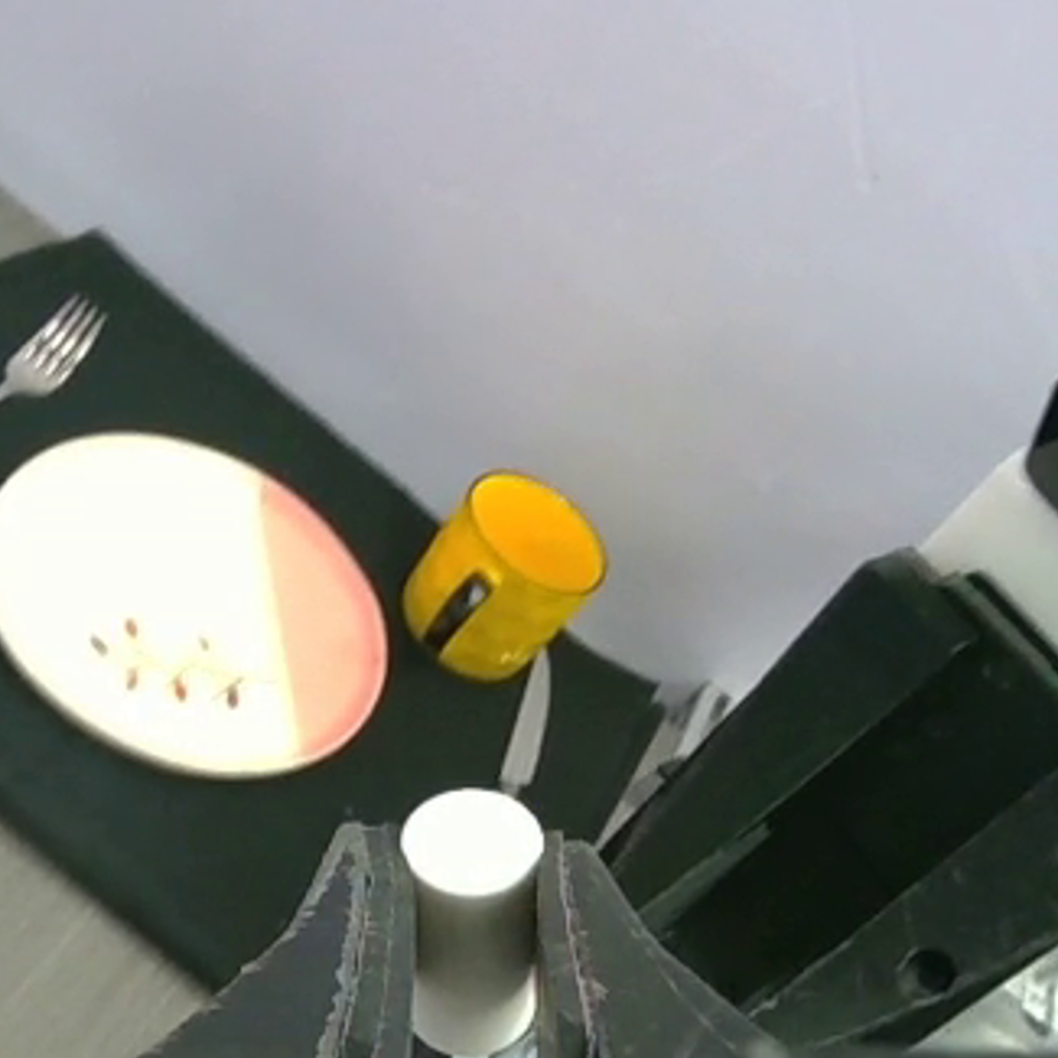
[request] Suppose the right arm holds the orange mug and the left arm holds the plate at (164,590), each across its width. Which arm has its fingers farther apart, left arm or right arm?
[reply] left arm
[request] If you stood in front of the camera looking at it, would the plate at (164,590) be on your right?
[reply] yes
